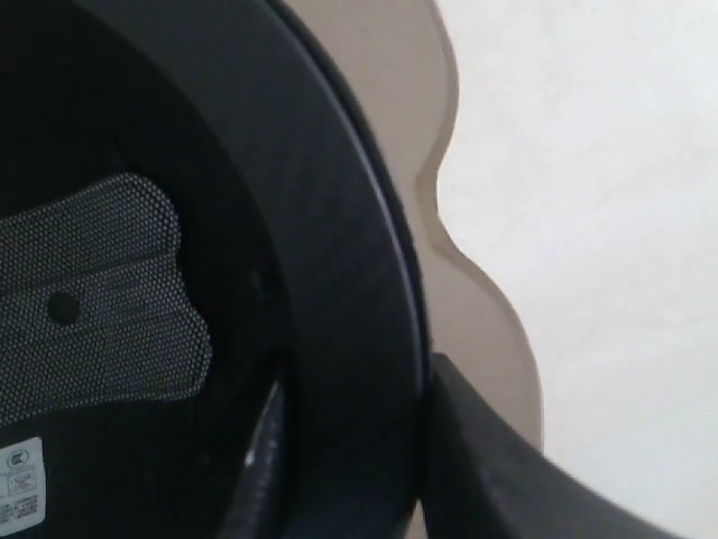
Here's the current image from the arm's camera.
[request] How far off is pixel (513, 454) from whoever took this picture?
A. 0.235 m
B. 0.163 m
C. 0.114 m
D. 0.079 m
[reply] D.
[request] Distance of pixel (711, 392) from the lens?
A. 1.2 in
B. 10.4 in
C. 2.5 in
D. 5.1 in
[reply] B.
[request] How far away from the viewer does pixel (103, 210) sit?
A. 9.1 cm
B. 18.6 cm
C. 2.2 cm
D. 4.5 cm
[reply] B.
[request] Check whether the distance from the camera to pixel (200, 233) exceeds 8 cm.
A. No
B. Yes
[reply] B.
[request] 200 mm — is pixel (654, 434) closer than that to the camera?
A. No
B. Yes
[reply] A.
